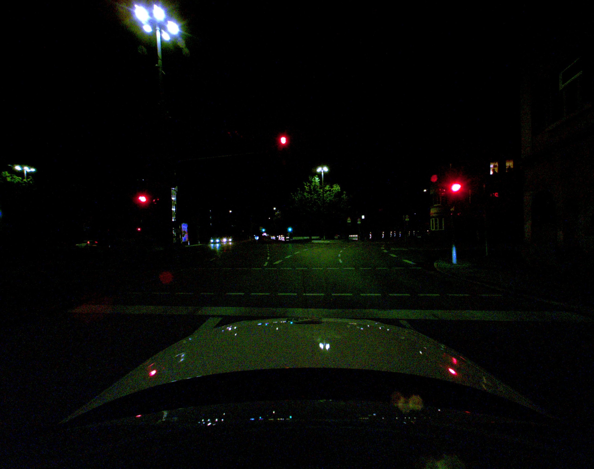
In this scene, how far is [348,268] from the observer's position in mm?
9504

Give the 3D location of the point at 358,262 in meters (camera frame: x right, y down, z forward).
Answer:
(2.93, 1.48, 11.28)

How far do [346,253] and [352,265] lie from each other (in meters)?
5.63

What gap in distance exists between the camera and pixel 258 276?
821 centimetres

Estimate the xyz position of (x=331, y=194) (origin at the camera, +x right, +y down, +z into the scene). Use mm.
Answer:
(5834, -7465, 42861)

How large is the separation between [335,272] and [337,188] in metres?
35.3

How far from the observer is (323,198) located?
3807cm

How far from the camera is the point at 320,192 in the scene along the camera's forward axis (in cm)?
4108

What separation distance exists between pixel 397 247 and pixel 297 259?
1100cm

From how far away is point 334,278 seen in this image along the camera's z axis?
7513 millimetres

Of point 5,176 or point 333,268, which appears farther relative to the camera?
point 5,176

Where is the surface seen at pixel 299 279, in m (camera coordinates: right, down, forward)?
(-0.06, 1.56, 7.62)

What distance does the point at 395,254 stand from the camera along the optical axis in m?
14.5

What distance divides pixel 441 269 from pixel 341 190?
39.0m

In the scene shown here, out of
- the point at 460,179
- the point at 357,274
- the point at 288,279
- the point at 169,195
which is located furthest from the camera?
the point at 169,195

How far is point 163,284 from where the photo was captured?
7167 mm

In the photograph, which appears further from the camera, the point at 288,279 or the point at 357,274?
the point at 357,274

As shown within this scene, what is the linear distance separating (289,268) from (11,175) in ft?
139

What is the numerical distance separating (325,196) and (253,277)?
36276 mm

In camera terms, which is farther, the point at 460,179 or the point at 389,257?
the point at 460,179

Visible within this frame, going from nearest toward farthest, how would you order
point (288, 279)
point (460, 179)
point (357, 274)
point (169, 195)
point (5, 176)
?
point (288, 279) < point (357, 274) < point (460, 179) < point (5, 176) < point (169, 195)

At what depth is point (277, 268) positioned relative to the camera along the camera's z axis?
9758mm

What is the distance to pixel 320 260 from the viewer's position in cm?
1245
